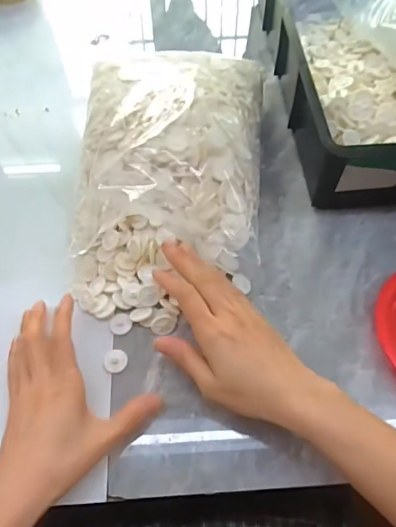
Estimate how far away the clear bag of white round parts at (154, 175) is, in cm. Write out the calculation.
Edges: (170, 51), (161, 334)
Real size ≈ 30.0 cm
Size in the image = √((170 - 161)² + (334 - 51)²) = 283 px
Focal length ≈ 420 px
Distance from the camera = focal length × real size / size in the image = 420 × 30.0 / 283 = 44.5 cm
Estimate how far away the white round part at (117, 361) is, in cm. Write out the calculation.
Edges: (115, 349), (115, 374)
Real size ≈ 2.3 cm
Size in the image = 374 - 349 = 25 px
Distance from the camera = focal length × real size / size in the image = 420 × 2.3 / 25 = 38.6 cm
